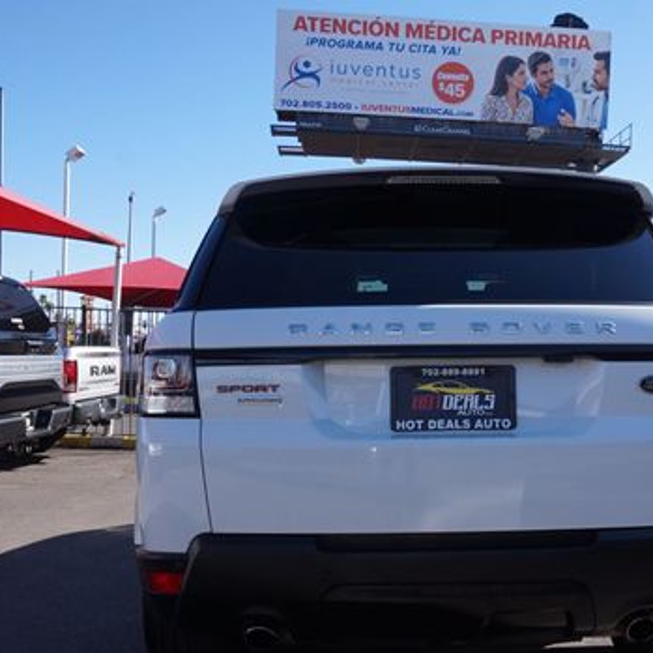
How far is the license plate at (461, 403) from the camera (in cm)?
198.0
